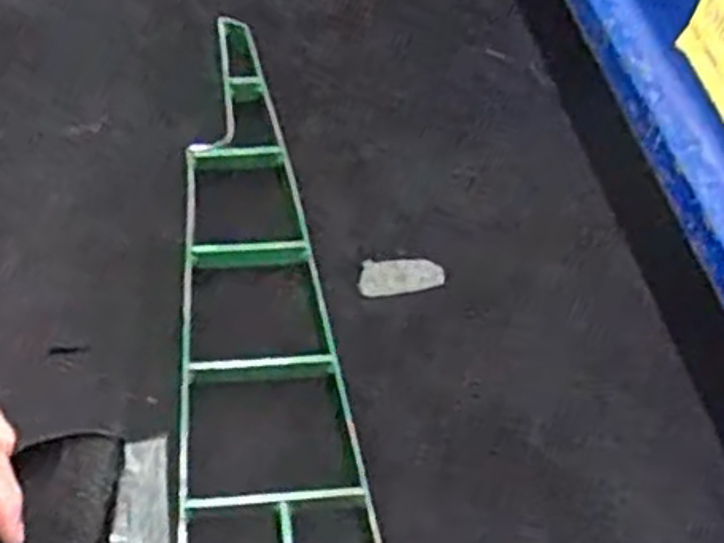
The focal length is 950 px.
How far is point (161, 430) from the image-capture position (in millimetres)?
517

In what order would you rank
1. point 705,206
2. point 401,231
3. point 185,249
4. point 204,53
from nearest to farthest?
point 705,206 → point 185,249 → point 401,231 → point 204,53

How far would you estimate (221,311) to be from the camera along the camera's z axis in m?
0.592

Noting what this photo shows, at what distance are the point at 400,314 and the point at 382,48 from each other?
25.8 centimetres

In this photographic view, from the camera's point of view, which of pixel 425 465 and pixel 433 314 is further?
pixel 433 314

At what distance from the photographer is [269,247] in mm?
581

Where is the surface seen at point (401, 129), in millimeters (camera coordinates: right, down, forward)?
(28, -102, 694)

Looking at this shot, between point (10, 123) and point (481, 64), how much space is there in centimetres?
34.9

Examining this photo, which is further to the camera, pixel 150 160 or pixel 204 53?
pixel 204 53

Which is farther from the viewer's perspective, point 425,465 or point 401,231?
point 401,231

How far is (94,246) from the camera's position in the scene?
614 mm

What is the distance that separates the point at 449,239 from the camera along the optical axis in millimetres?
617

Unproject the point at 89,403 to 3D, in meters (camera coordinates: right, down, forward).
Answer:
(-0.154, 0.075, 0.527)

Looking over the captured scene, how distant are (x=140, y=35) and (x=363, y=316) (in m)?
0.326

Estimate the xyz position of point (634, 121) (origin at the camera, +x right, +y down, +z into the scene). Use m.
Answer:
(0.156, -0.085, 0.558)

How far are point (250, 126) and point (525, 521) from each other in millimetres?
311

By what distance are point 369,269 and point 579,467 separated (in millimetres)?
181

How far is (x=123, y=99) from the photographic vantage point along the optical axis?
71.3cm

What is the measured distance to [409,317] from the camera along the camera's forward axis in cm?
58.2

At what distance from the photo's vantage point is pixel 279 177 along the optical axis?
0.630 metres

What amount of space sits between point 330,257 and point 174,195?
11.4 cm

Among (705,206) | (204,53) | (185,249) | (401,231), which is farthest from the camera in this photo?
(204,53)

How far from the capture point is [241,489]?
47.3 cm
